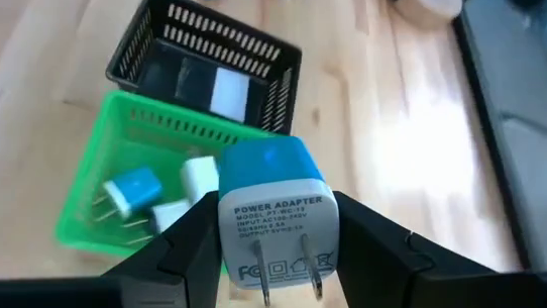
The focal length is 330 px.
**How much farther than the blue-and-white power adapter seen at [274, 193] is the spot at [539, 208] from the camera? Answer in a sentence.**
It's 183.0 centimeters deeper.

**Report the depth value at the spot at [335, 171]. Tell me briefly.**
Somewhere near 36.0 centimeters.

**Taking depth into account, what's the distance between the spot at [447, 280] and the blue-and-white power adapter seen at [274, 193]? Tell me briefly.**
~4.3 centimeters

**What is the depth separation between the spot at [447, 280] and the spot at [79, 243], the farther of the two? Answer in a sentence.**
I'd say 13.2 centimeters.

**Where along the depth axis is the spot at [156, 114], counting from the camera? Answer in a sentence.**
The depth is 25.0 centimeters.

